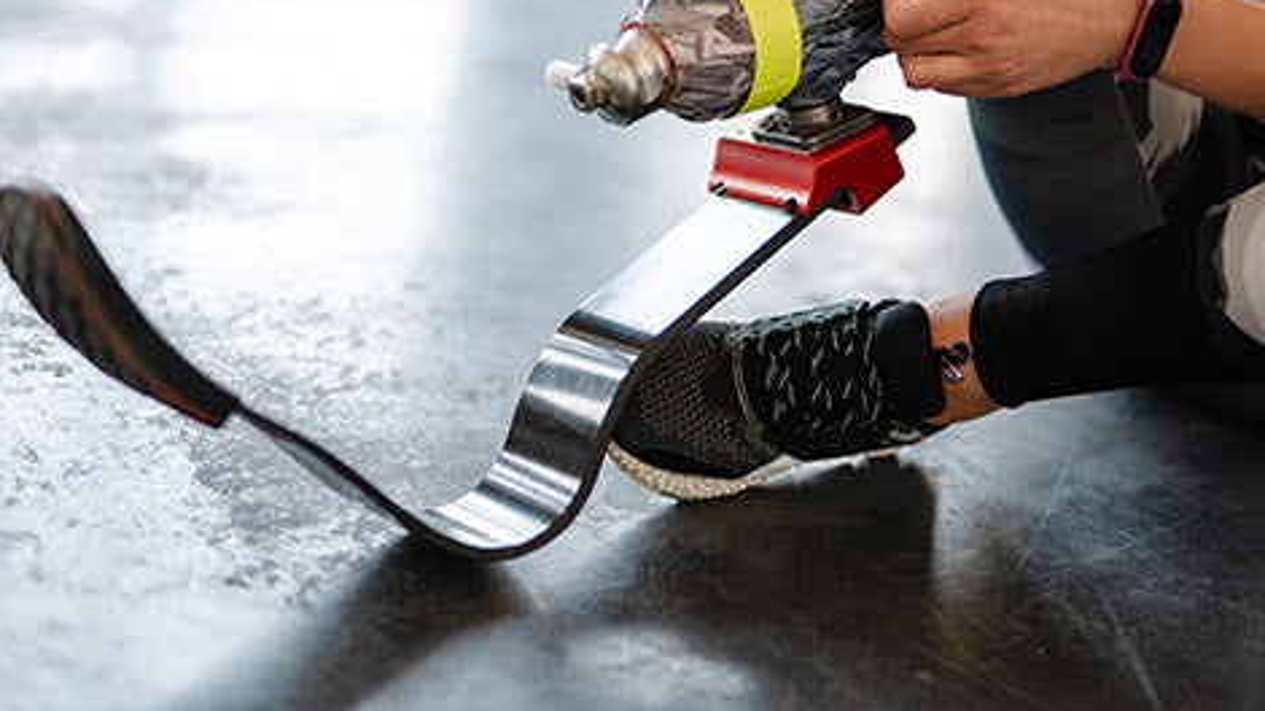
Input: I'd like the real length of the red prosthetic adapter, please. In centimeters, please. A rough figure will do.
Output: Measured along its longest side, the red prosthetic adapter is about 9 centimetres.
